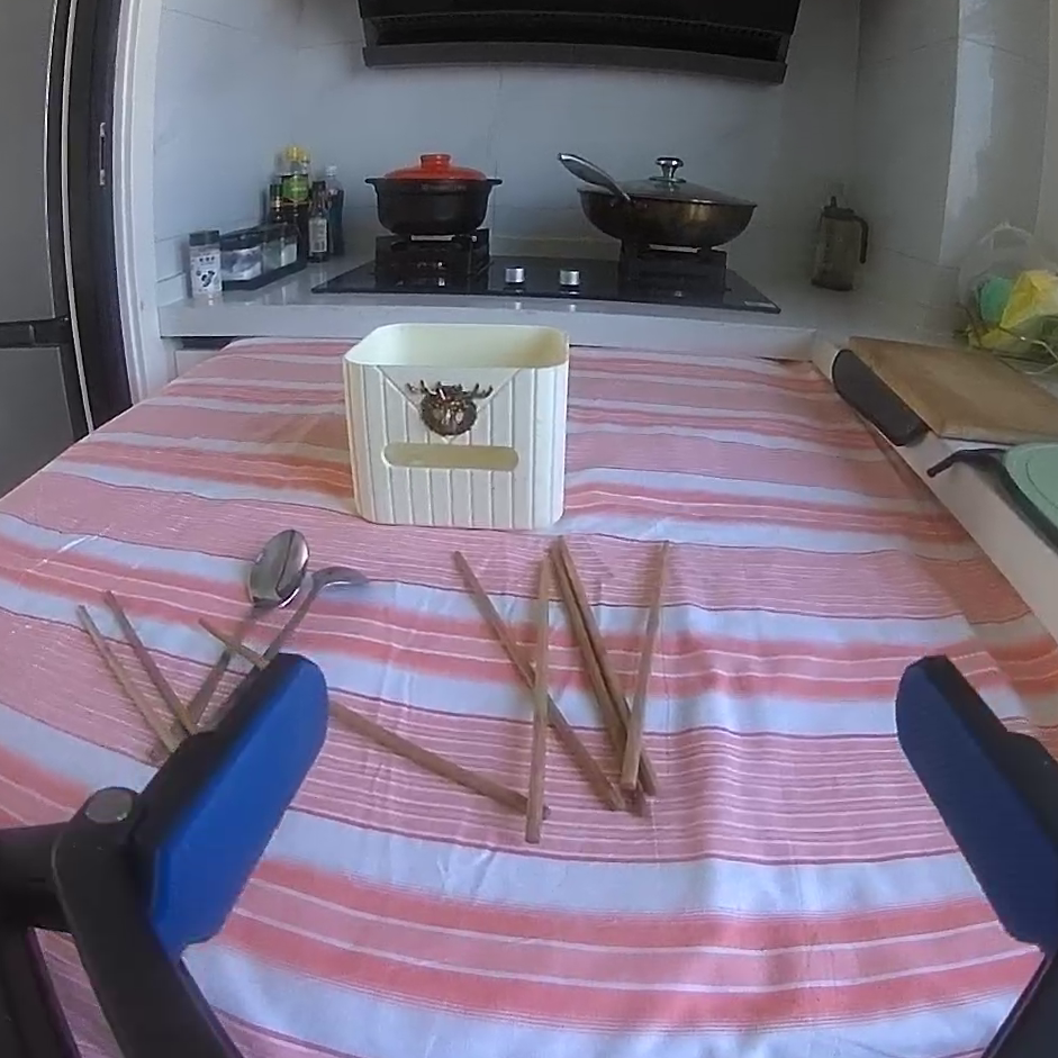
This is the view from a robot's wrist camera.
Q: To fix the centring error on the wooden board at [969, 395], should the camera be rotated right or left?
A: Right.
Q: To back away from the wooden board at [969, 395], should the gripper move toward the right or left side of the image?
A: Left.
